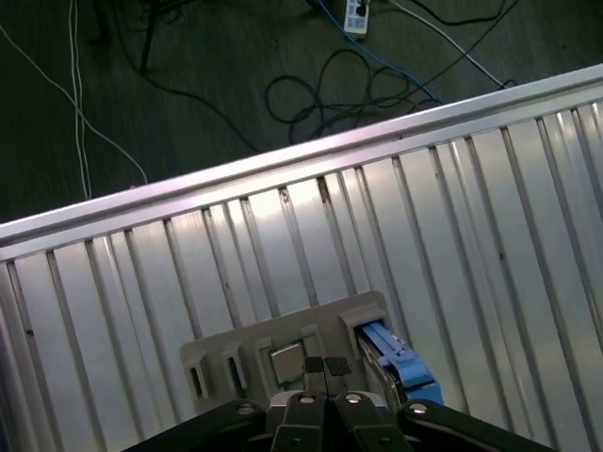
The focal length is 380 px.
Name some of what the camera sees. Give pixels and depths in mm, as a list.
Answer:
- disk [400,363]: 225 mm

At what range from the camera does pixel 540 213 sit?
386mm

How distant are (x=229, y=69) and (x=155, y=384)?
109.3cm

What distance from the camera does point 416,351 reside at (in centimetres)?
37.8

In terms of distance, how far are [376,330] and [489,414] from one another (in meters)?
0.180

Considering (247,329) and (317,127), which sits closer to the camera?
(247,329)

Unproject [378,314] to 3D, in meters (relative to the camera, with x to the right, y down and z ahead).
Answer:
(0.070, 0.075, 0.332)

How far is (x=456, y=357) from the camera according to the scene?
37.8 cm

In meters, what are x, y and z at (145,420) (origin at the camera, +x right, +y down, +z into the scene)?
(-0.152, 0.188, 0.366)

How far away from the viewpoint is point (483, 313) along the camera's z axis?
0.381 m

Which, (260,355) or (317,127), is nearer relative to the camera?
(260,355)

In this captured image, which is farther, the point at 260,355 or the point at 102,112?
the point at 102,112

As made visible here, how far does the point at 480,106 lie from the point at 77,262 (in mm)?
438

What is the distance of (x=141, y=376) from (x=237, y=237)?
16.7cm

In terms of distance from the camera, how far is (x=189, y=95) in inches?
47.68

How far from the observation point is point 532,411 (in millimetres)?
379

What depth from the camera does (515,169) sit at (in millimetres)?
390

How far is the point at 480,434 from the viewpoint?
98 mm
